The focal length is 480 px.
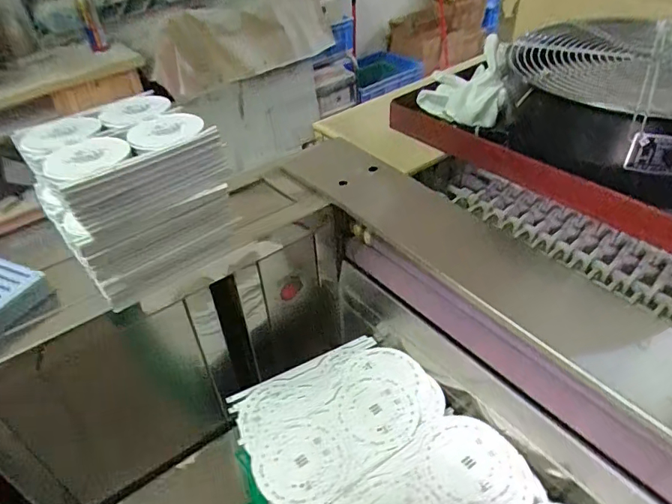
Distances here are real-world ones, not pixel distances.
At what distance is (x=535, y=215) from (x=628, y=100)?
182 mm

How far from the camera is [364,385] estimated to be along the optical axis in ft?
1.873

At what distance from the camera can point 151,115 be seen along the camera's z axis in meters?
0.447

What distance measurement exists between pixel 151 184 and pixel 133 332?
0.321m

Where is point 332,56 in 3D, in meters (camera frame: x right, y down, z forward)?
(-0.019, -1.095, 2.701)

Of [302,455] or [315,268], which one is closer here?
[302,455]

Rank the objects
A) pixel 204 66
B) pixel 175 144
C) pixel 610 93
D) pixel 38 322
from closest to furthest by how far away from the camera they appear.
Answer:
pixel 175 144, pixel 38 322, pixel 610 93, pixel 204 66

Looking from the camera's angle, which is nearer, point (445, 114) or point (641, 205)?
point (641, 205)

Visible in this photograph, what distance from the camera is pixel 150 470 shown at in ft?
2.059

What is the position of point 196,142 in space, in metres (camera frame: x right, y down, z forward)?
(-0.118, -0.093, 0.408)

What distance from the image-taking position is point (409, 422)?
531mm

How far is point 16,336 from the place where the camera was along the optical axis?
17.26 inches

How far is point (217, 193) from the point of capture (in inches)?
17.72

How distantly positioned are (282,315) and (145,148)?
1.038 ft

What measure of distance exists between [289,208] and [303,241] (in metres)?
0.048

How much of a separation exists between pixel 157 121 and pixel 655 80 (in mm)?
513

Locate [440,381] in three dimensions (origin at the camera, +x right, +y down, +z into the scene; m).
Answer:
(0.126, 0.155, 0.579)

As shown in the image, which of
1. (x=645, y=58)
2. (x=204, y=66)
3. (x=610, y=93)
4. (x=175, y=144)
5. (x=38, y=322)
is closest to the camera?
(x=175, y=144)

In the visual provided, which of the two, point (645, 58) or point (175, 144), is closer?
point (175, 144)

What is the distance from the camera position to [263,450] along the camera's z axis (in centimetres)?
51.7

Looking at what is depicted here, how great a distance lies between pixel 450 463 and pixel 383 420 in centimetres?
8.2

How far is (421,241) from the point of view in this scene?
65.9 cm

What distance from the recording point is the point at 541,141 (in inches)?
22.46
